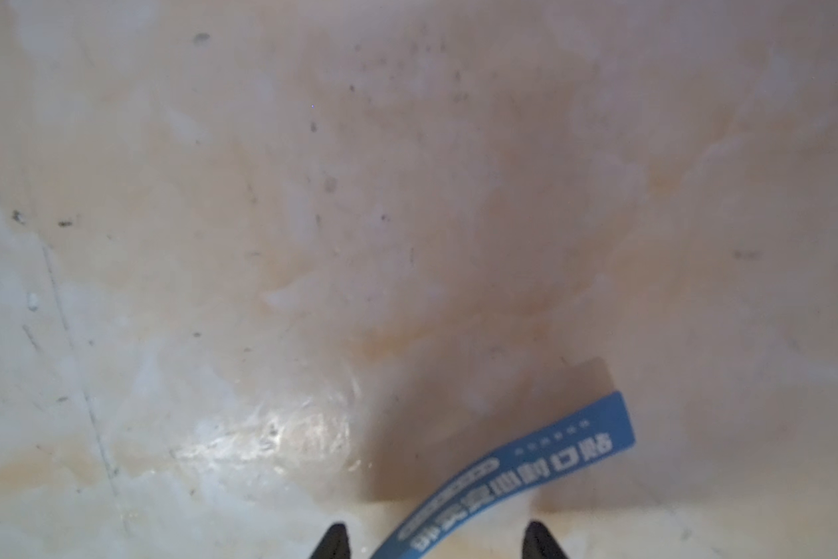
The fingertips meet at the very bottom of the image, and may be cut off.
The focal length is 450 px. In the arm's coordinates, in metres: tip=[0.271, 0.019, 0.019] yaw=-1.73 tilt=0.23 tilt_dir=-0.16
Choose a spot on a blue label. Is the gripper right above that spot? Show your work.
Blue label: at (569, 445)
Where the gripper would land: (432, 529)
Error right in the image ≈ 0.032 m
Error up in the image ≈ 0.017 m
Image right, in the arm's axes = (cos(yaw), sin(yaw)) = (cos(-1.73), sin(-1.73)) = (-0.159, -0.987)
Image up, in the arm's axes = (-sin(yaw), cos(yaw)) = (0.987, -0.159)
Move = error right · image right + error up · image up = 0.032 · (-0.159, -0.987) + 0.017 · (0.987, -0.159) = (0.012, -0.034) m
New position = tip + move = (0.271, 0.019) + (0.012, -0.034) = (0.283, -0.015) m
Distance to move = √(0.012² + (-0.034)²) = 0.036 m
Lined up (within 0.02 m)? 0.036 ≥ 0.02, so no
